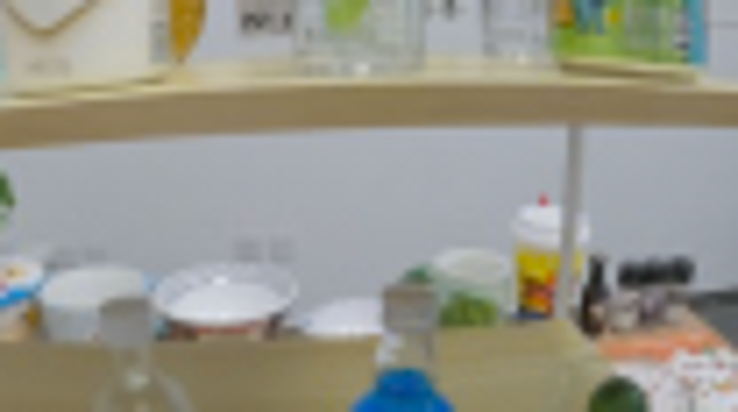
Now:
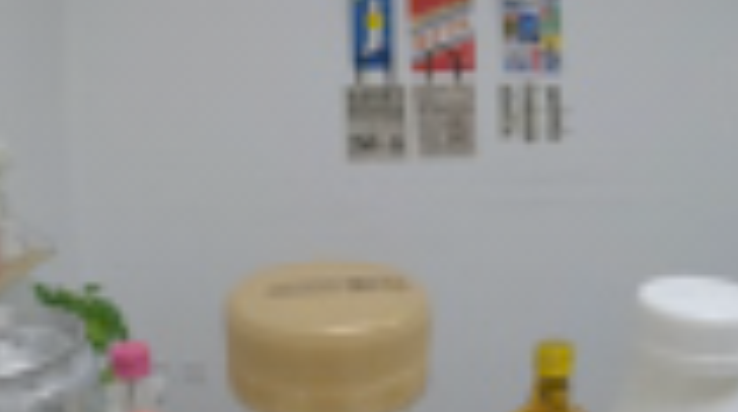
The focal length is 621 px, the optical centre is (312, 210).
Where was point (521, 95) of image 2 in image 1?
out of view
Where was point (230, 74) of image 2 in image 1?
out of view
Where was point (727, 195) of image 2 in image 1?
hidden
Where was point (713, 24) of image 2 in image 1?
out of view
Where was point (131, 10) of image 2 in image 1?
out of view
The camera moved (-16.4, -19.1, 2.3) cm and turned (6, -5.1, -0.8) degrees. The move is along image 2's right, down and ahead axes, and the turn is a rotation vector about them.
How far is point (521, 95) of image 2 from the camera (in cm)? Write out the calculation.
In image 1: out of view, so can't triangulate
Depth ≈ 190.3 cm
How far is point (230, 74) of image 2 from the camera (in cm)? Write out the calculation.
In image 1: out of view, so can't triangulate
Depth ≈ 193.3 cm
